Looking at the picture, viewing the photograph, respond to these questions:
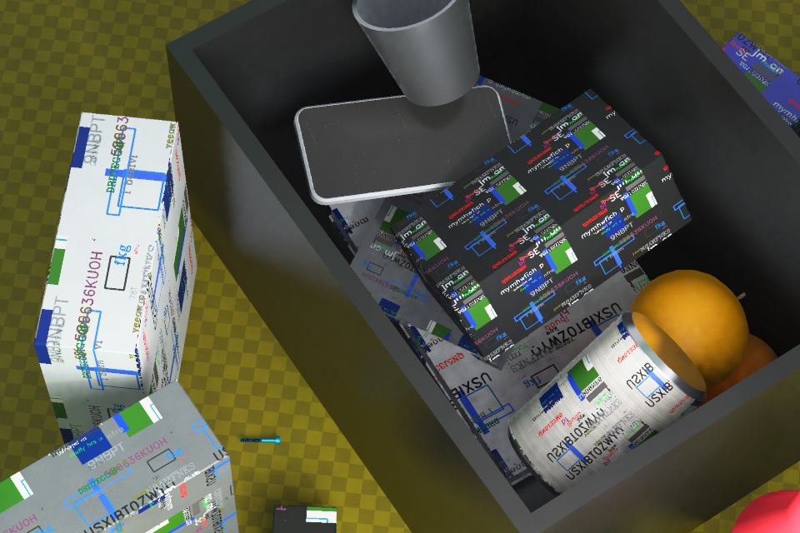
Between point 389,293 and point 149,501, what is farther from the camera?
point 389,293

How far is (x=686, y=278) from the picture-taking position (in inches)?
51.60

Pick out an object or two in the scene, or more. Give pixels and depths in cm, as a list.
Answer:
- phone [397, 144]: 134.7 cm
- cup [423, 47]: 129.9 cm

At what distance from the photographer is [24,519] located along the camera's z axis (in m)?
1.178

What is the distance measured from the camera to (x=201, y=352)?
1433 mm

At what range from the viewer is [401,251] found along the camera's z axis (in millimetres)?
1425

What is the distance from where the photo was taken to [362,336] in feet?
4.035

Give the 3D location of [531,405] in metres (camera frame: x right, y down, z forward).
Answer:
(0.083, 0.087, 1.271)

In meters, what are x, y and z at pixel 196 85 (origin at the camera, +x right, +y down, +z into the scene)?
(-0.129, -0.115, 1.278)

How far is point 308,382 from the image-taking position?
141.9cm

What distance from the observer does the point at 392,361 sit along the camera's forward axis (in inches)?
47.19

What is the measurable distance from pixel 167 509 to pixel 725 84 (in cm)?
44.4

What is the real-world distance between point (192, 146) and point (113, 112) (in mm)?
177

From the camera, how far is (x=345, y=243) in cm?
147.4

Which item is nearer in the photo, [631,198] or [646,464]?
[646,464]

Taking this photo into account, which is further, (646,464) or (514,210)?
(514,210)

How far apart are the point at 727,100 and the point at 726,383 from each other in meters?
0.192

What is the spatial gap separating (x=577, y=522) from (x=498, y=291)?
0.558 ft
